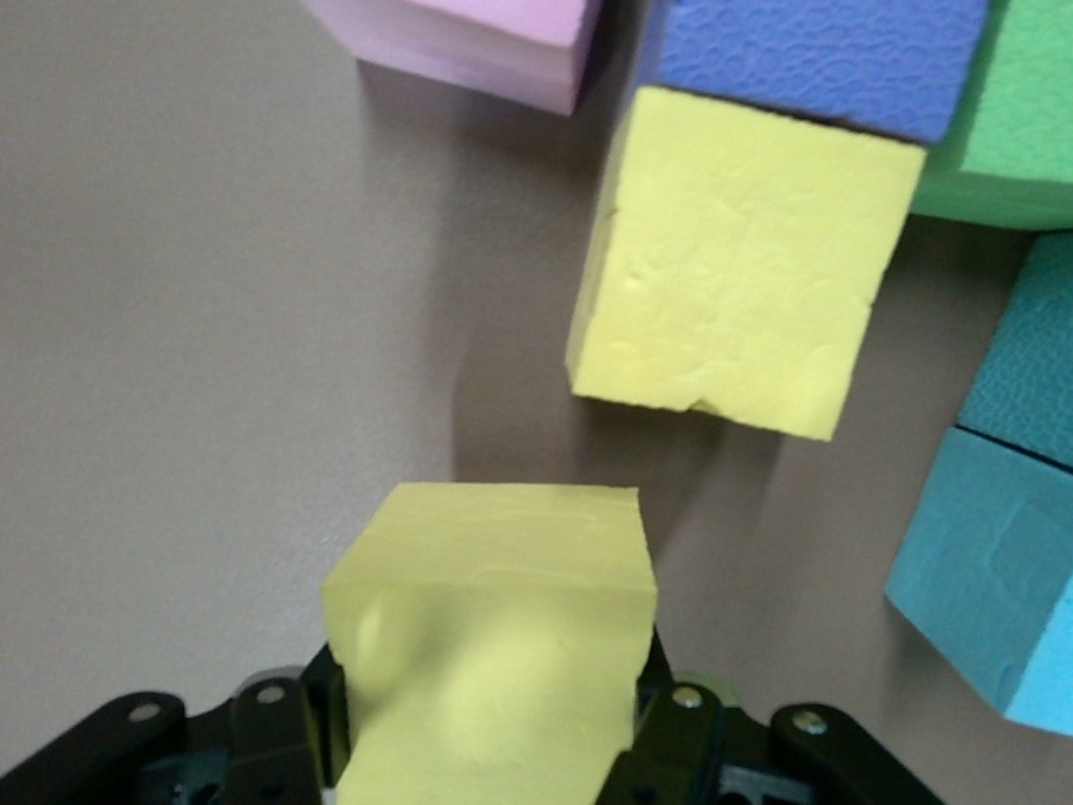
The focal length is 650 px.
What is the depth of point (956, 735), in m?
0.222
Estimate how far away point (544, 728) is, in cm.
12.3
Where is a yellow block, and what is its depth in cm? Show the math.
Location: (746, 230)
Opposite edges: (707, 410), (776, 114)
Apparent size = sqrt((776 - 707)^2 + (410 - 114)^2) = 304 px
Real size ≈ 6.0 cm
Distance = focal length * real size / apparent size = 650 * 6.0 / 304 = 12.8 cm
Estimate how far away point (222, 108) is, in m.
0.181
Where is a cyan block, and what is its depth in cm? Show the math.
Location: (981, 571)
Opposite edges: (979, 436), (979, 693)
Apparent size = 693 - 436 = 257 px
Real size ≈ 6.8 cm
Distance = focal length * real size / apparent size = 650 * 6.8 / 257 = 17.2 cm
